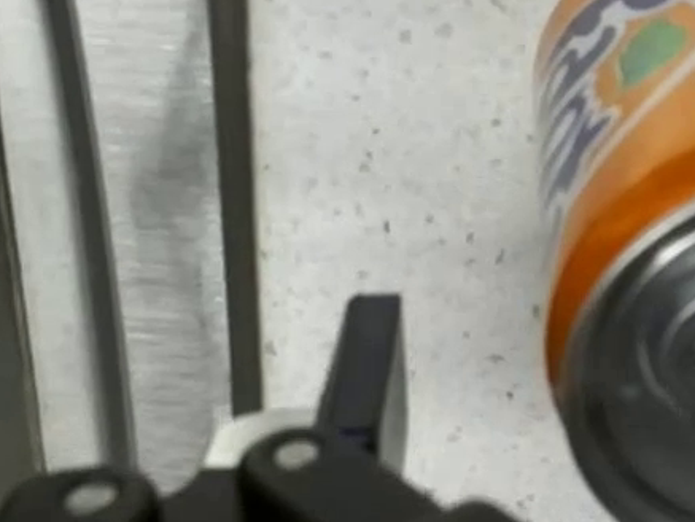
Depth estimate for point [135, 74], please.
22 cm

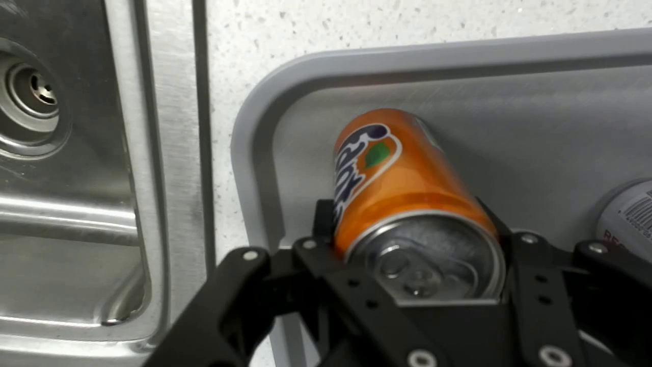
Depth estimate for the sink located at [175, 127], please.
21 cm

